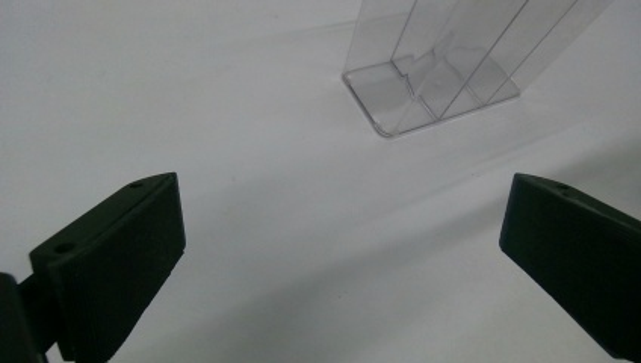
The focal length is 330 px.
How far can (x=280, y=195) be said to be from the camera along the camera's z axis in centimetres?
17.2

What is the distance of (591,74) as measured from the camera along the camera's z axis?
0.268 meters

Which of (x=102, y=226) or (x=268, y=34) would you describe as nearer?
(x=102, y=226)

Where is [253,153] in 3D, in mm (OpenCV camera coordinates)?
(-37, -16, 182)

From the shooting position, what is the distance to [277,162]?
0.182 m

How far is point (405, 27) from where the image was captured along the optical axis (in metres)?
0.174

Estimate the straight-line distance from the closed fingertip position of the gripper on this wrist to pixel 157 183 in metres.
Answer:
0.059

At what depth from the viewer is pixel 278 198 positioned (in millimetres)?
171

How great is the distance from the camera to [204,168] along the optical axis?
0.569 feet

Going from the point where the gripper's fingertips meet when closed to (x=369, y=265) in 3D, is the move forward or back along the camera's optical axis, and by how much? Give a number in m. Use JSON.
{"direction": "forward", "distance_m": 0.050}

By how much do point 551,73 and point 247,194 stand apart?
0.258 m

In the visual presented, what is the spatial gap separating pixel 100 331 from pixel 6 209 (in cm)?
13.5

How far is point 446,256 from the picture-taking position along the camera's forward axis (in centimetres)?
17.0

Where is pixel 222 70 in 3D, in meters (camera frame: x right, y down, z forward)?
(-0.062, -0.071, 0.209)

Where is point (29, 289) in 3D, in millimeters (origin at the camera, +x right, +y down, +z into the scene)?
(-48, 18, 53)

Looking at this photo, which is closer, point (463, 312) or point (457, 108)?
point (463, 312)

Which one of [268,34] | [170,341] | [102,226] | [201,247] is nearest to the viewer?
[102,226]

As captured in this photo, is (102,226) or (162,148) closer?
(102,226)

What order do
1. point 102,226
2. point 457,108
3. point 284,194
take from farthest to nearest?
point 457,108 > point 284,194 > point 102,226

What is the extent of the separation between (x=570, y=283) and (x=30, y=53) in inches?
10.82

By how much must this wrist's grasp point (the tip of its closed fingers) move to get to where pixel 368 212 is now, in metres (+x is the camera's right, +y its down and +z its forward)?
(0.015, 0.014, 0.064)

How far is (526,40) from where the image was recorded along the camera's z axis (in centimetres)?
17.5

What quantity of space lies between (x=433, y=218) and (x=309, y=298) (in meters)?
0.081

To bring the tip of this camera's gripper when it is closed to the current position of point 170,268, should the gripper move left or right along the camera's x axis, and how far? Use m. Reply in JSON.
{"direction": "left", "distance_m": 0.049}

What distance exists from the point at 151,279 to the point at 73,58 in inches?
7.41

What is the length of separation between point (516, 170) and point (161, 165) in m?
0.210

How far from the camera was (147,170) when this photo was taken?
0.168 meters
